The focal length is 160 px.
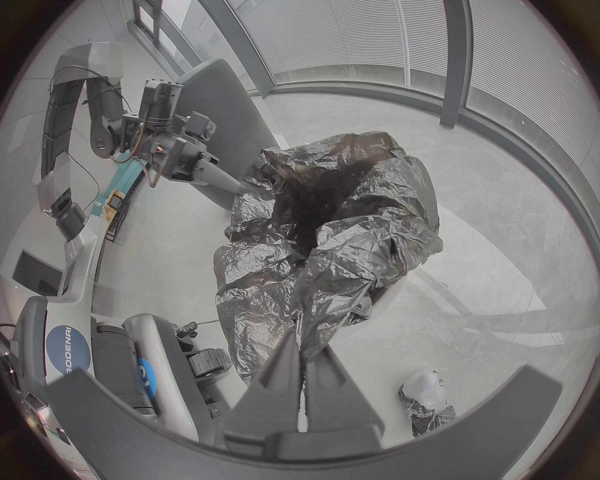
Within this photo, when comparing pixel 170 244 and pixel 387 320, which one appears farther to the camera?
pixel 170 244

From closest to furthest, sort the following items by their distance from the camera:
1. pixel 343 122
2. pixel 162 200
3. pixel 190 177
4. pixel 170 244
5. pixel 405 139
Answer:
pixel 190 177, pixel 405 139, pixel 343 122, pixel 170 244, pixel 162 200

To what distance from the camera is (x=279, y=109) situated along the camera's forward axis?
89.9 centimetres

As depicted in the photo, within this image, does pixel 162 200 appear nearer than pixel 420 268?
No

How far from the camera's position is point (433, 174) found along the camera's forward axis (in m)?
0.362

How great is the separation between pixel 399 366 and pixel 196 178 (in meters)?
0.490

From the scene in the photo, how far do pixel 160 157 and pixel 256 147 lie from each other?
0.258 metres

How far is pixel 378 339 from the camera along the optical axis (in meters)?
0.295

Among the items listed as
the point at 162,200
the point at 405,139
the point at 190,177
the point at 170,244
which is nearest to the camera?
the point at 190,177

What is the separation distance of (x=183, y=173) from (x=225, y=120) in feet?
0.651

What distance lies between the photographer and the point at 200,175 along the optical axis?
0.183 metres

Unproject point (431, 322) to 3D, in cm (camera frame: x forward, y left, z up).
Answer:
(25.9, -27.6, -17.1)

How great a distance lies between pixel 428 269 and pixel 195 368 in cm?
61.3

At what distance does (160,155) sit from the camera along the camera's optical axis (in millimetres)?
144

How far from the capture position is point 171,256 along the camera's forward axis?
0.776 m

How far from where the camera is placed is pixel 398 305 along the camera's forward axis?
0.305m

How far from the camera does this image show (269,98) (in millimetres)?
1098

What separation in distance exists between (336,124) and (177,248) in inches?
40.27

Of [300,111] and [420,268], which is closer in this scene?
[420,268]

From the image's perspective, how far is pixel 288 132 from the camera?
2.353ft

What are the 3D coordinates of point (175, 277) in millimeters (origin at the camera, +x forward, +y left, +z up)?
(693, 633, -184)

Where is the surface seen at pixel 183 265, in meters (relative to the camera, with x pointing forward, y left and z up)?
(0.691, 0.570, -0.120)

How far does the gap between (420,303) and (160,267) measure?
4.059 feet
